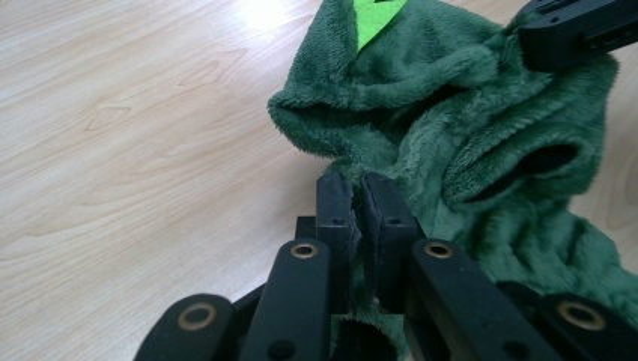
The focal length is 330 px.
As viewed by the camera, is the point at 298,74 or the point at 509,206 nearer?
the point at 298,74

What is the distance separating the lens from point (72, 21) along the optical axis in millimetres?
263

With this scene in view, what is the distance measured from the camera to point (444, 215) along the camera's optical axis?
143 mm

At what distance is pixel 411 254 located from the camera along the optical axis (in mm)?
71

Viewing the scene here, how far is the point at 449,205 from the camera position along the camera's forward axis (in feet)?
0.471

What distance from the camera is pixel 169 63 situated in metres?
0.249

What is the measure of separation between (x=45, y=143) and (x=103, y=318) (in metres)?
0.123

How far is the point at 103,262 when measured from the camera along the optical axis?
0.584ft

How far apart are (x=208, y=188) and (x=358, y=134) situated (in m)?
0.117

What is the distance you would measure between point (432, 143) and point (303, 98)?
49 mm

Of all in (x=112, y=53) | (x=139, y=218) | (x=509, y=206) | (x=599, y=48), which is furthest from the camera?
(x=112, y=53)

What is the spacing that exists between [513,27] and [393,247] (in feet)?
0.355

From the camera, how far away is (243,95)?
0.239 meters

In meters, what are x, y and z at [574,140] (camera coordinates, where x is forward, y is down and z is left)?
(0.121, -0.015, -0.096)

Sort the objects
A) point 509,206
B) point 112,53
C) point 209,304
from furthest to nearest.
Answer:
1. point 112,53
2. point 509,206
3. point 209,304

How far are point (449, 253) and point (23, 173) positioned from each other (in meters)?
0.246

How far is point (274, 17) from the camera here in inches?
11.11

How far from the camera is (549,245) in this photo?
150mm

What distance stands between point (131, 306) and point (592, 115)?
0.232m

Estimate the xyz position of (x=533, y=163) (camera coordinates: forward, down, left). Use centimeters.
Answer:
(13.9, -0.7, -9.3)

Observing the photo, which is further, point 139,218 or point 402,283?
point 139,218

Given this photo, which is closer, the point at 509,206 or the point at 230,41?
the point at 509,206

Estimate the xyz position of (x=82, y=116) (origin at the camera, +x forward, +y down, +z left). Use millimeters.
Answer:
(221, -43, 161)
